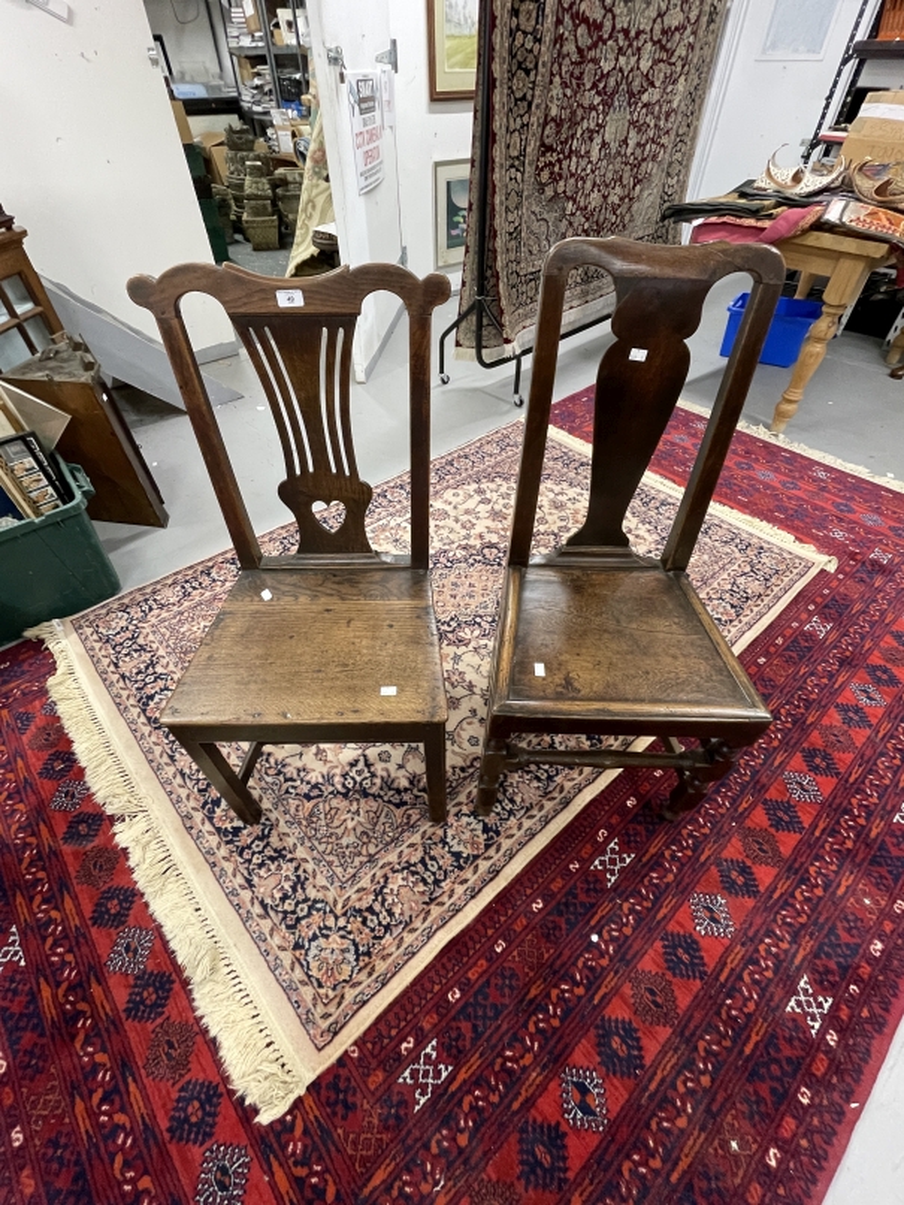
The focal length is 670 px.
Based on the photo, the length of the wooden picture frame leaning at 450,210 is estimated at 1.7 feet.
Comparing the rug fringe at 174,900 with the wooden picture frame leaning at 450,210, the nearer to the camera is the rug fringe.
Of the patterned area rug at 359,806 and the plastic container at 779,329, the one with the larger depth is the plastic container.
